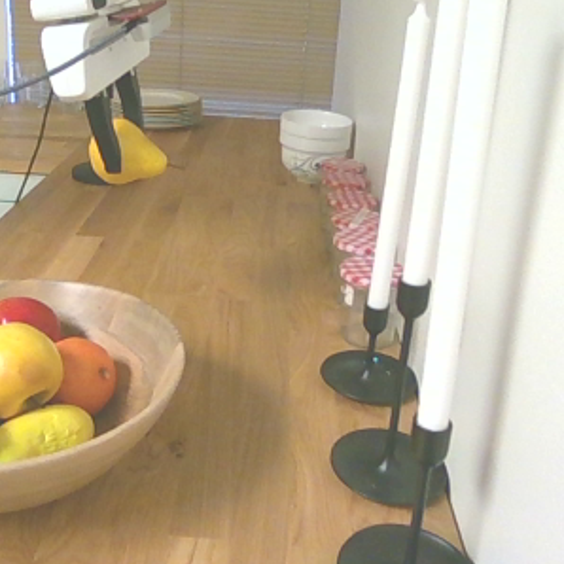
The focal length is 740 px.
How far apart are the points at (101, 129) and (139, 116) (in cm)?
8.2
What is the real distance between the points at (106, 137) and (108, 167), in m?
0.038
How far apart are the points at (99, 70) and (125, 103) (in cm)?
10.5
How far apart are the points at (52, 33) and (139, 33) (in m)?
0.160
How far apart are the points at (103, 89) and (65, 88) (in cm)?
6.1
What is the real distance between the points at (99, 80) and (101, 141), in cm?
7.6
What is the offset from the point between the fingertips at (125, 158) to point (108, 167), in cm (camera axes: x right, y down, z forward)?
-1.5, 1.2, -3.2
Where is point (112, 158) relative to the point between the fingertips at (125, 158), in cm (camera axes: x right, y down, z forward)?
-0.9, 0.3, -4.1
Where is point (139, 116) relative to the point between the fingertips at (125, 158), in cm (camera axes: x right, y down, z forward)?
1.4, -4.9, 1.4
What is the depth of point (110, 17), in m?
0.767
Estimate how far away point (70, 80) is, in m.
0.718
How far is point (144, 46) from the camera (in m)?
0.868
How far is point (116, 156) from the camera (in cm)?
80.8
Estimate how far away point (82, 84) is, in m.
0.717
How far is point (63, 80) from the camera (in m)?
0.720
